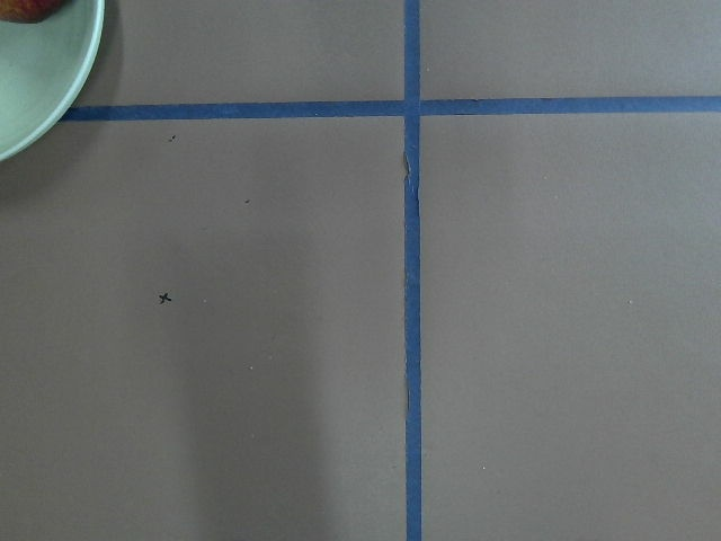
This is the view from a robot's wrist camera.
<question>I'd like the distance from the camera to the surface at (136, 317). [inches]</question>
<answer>Roughly 13.7 inches.</answer>
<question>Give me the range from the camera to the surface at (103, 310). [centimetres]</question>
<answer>34.8 centimetres from the camera.</answer>
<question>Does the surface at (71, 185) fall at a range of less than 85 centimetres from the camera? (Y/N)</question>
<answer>Y</answer>
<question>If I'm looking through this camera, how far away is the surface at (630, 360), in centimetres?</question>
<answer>I'd estimate 34.2 centimetres.</answer>
